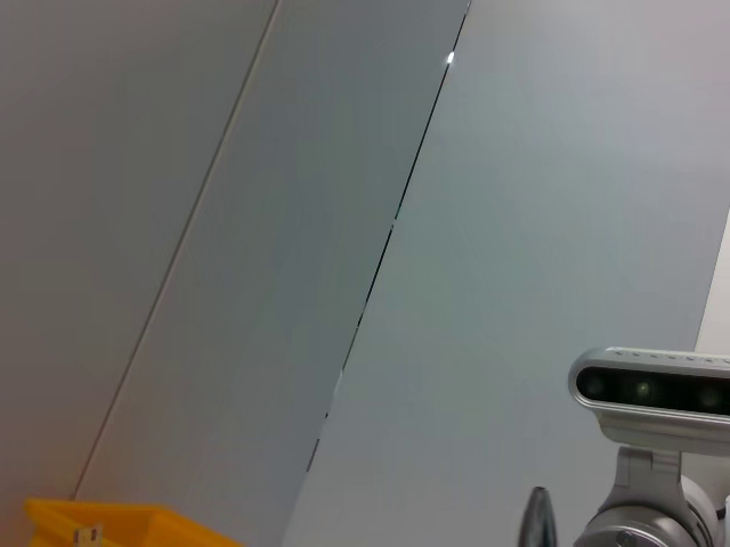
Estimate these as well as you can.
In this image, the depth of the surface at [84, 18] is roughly 452 millimetres.
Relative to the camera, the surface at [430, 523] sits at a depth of 818 millimetres.
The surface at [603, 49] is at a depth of 945 millimetres.
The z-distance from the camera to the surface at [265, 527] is 818 millimetres.
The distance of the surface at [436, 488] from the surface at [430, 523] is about 40 millimetres.
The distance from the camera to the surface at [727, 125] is 859 millimetres.
